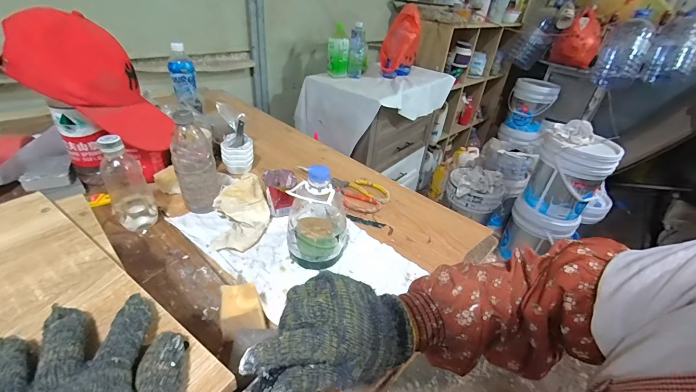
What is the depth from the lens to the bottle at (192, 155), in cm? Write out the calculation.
Edges: (182, 108), (204, 213)
Actual span across the line of sight ≈ 19.6 cm
Span in pixels = √((204 − 182)² + (213 − 108)²) = 107 px
Focal length ≈ 320 px
Depth = focal length × actual span / span in pixels = 320 × 19.6 / 107 = 58.6 cm
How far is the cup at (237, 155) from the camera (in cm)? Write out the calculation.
Edges: (235, 132), (234, 174)
Actual span across the line of sight ≈ 9.9 cm
Span in pixels = √((235 − 234)² + (174 − 132)²) = 42 px
Depth = focal length × actual span / span in pixels = 320 × 9.9 / 42 = 75.4 cm
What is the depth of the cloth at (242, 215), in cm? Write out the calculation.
Edges: (243, 174), (243, 252)
Actual span across the line of sight ≈ 14.2 cm
Span in pixels = 252 − 174 = 78 px
Depth = focal length × actual span / span in pixels = 320 × 14.2 / 78 = 58.3 cm
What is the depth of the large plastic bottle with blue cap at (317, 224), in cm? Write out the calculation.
Edges: (316, 165), (318, 270)
Actual span across the line of sight ≈ 17.5 cm
Span in pixels = √((318 − 316)² + (270 − 165)²) = 105 px
Depth = focal length × actual span / span in pixels = 320 × 17.5 / 105 = 53.3 cm
